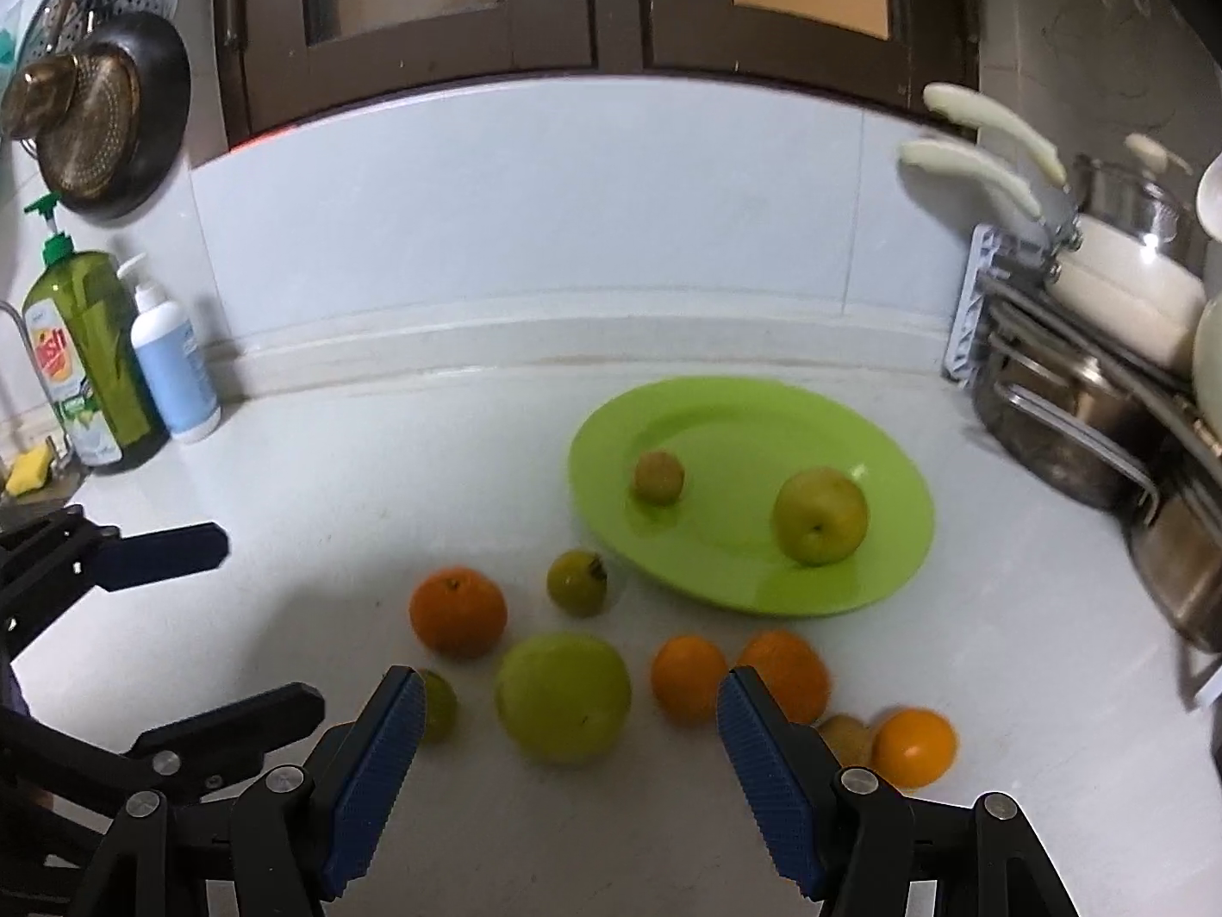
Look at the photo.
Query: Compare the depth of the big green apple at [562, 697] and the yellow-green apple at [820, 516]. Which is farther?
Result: Looks like the yellow-green apple.
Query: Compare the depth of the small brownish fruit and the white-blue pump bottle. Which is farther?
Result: Looks like the white-blue pump bottle.
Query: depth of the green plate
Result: Somewhere near 0.351 m.
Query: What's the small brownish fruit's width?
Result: Approximately 0.029 m.
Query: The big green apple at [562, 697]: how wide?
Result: Just about 0.048 m.
